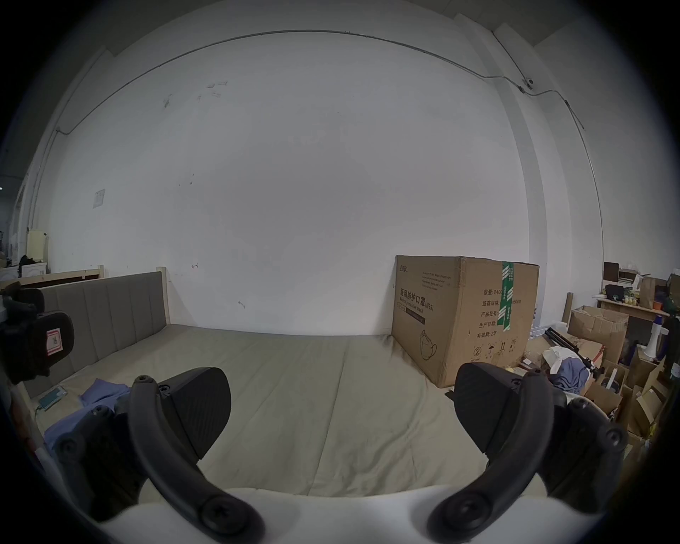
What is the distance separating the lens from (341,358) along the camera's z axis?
878mm

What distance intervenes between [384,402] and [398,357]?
0.36 metres

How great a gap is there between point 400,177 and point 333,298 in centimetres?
85.5

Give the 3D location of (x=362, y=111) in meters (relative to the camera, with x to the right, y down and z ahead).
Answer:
(0.152, -1.094, 1.078)

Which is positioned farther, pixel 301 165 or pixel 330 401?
pixel 301 165

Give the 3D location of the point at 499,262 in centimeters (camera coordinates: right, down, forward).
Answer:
(60.0, -3.7, 60.0)

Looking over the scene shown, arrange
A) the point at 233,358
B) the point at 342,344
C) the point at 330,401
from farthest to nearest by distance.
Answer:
the point at 342,344 > the point at 233,358 > the point at 330,401

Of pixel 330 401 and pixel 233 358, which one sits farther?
pixel 233 358

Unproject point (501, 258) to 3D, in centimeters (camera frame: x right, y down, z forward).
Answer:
(131.7, -11.2, 129.4)

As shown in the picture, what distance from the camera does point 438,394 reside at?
58.0cm

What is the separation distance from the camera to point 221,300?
1086 millimetres

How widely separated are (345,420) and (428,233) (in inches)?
44.49

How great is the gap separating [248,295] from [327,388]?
735 millimetres

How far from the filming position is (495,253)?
1281 millimetres

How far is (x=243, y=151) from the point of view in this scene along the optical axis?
1.03 m

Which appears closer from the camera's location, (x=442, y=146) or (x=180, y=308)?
(x=180, y=308)

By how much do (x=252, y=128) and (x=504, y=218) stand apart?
2007 mm

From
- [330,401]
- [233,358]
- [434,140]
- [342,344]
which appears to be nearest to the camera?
[330,401]

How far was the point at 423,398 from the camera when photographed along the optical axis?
566 mm

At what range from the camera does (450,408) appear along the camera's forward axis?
0.49 metres

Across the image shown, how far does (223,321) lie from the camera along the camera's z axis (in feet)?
3.59

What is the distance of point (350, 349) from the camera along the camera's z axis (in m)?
0.97

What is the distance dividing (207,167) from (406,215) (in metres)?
1.31
